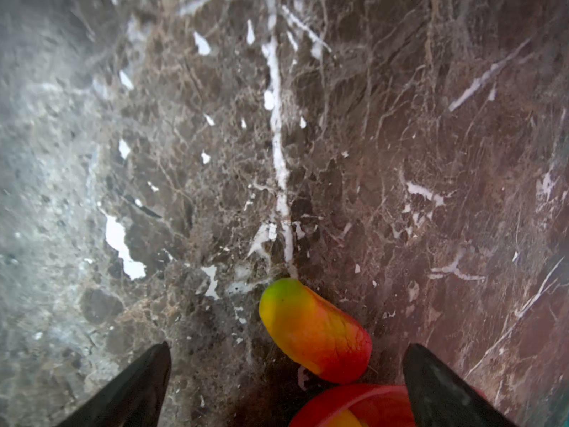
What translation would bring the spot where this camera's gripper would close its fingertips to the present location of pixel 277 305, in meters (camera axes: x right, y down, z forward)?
(-0.002, -0.010, 0.026)

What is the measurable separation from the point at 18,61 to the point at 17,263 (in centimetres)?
7.3

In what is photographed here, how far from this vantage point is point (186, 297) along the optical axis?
0.125 m

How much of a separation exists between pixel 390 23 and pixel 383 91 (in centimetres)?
3.3

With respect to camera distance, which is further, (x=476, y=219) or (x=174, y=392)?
(x=476, y=219)

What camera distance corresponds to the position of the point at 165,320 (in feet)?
0.404

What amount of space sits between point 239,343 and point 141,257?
0.235 ft

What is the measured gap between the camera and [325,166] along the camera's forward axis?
5.42 inches

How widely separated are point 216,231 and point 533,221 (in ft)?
0.920

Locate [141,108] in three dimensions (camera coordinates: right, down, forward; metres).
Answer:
(-0.061, -0.042, 0.103)

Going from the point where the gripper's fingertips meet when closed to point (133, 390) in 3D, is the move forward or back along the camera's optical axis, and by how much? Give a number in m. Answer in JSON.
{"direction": "back", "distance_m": 0.021}

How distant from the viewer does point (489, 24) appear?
0.158 m

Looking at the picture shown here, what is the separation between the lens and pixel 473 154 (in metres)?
0.176

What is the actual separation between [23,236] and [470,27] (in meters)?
0.259

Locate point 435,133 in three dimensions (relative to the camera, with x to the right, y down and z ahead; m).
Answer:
(0.100, -0.049, 0.160)

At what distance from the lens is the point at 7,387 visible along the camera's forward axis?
10.5cm

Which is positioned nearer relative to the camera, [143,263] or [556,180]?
[143,263]

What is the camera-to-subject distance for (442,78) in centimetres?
15.3

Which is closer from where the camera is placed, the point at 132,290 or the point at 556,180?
the point at 132,290

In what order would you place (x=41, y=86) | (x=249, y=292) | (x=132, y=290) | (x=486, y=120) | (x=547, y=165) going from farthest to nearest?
(x=547, y=165), (x=486, y=120), (x=249, y=292), (x=132, y=290), (x=41, y=86)

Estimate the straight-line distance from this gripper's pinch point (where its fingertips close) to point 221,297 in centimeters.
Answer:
5.2

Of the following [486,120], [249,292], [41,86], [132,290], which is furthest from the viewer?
[486,120]

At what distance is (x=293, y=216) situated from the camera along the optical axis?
13.7cm

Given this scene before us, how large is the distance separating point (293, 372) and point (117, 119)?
0.542ft

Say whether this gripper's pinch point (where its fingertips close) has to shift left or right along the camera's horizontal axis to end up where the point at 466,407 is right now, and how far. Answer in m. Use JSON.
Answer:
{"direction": "right", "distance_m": 0.047}

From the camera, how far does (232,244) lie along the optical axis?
0.128 meters

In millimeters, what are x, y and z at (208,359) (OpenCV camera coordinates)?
(-44, 78, 135)
